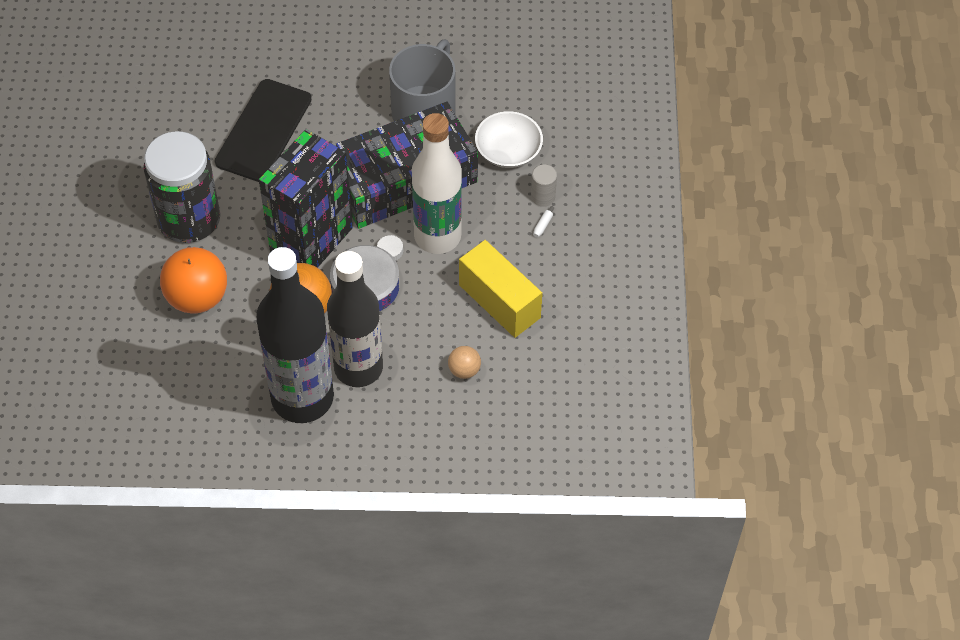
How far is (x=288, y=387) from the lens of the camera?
215.0 cm

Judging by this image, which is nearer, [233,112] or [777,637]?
[233,112]

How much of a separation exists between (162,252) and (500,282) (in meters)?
0.436

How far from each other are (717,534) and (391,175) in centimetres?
69.9

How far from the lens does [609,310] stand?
2.309 metres

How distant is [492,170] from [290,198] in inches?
13.07

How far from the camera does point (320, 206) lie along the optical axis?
2.246 m

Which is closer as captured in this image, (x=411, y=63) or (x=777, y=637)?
(x=411, y=63)

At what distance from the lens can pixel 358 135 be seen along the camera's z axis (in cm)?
236.2

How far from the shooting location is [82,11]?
100.35 inches

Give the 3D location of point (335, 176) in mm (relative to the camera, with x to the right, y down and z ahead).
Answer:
(-173, -172, 2239)

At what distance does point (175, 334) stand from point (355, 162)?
0.311 metres

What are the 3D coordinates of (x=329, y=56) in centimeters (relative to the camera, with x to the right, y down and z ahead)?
(-20.3, -35.5, 251.2)

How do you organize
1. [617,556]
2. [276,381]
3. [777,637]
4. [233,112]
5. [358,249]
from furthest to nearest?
[777,637] → [233,112] → [358,249] → [276,381] → [617,556]

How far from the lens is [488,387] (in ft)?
7.385

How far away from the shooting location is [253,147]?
95.38 inches

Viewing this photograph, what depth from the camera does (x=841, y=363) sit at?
326.9 centimetres
